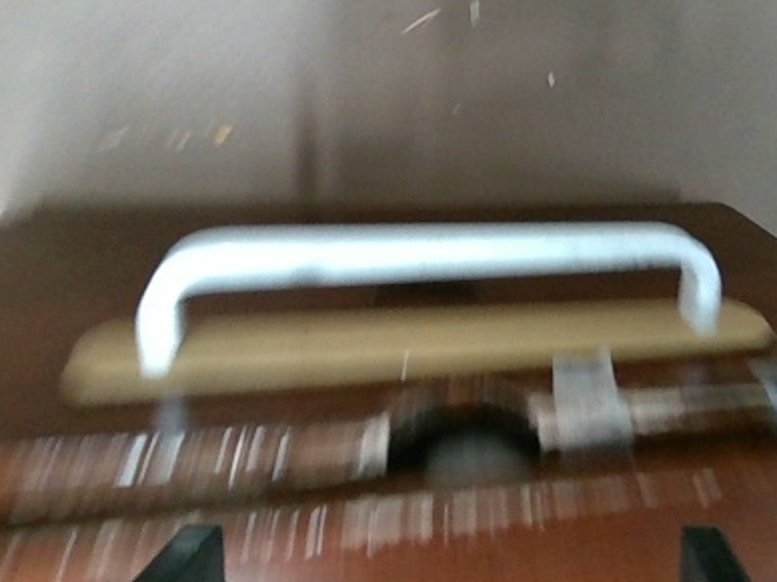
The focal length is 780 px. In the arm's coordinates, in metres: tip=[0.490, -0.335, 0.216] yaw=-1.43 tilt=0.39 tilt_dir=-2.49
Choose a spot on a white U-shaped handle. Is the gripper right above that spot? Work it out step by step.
White U-shaped handle: at (427, 261)
Going straight down, the gripper lands at: (437, 463)
Offset right in the image ≈ 0.004 m
Offset up in the image ≈ 0.036 m
Image right, in the arm's axes = (cos(yaw), sin(yaw)) = (cos(-1.43), sin(-1.43)) = (0.140, -0.990)
Image up, in the arm's axes = (-sin(yaw), cos(yaw)) = (0.990, 0.140)
Move = offset right × image right + offset up × image up = 0.004 × (0.140, -0.990) + 0.036 × (0.990, 0.140) = (0.036, 0.001) m
Goal = tip + move = (0.490, -0.335) + (0.036, 0.001) = (0.526, -0.334) m
Distance to move = √(0.036² + 0.001²) = 0.036 m
Lined up (within 0.02 m)? 0.036 ≥ 0.02, so no
